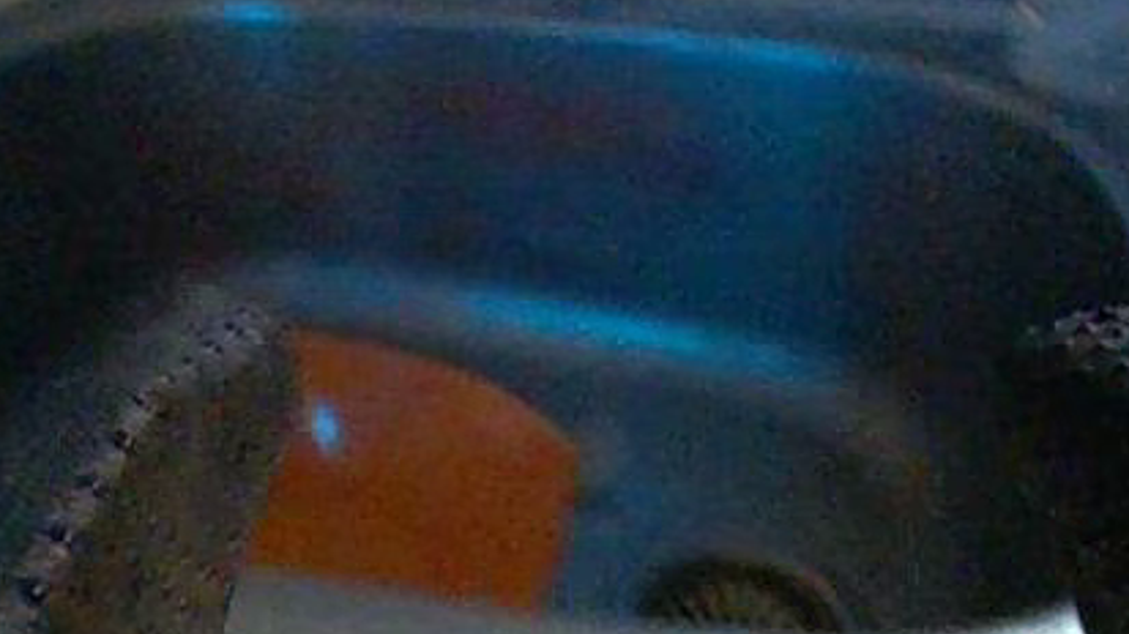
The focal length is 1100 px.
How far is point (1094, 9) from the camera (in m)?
0.432
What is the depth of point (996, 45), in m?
0.494
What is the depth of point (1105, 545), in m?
0.088
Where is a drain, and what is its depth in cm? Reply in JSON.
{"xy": [725, 591], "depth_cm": 46.2}
